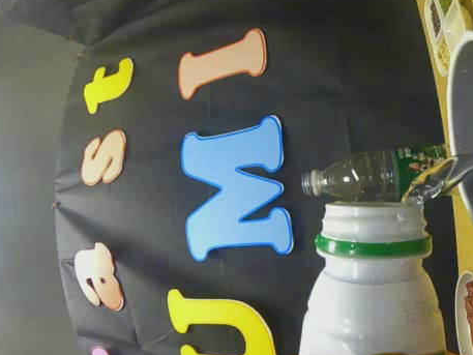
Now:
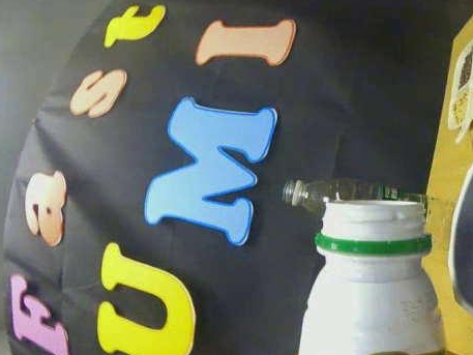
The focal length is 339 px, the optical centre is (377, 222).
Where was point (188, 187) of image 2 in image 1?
[223, 215]
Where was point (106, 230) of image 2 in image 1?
[161, 280]
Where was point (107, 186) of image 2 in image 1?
[147, 240]
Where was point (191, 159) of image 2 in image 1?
[216, 189]
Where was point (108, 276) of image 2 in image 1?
[178, 321]
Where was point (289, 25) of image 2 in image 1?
[256, 34]
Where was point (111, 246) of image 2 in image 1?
[172, 293]
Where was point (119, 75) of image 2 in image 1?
[116, 135]
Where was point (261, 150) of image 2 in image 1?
[277, 158]
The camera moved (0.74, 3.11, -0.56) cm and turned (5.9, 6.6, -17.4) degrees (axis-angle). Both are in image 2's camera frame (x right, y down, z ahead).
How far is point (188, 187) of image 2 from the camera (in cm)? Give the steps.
In image 1: (223, 215)
Lens distortion: too large to triangulate
Depth ~ 73.7 cm
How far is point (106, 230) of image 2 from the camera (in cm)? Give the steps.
In image 1: (161, 280)
Lens distortion: too large to triangulate
Depth ~ 69.8 cm
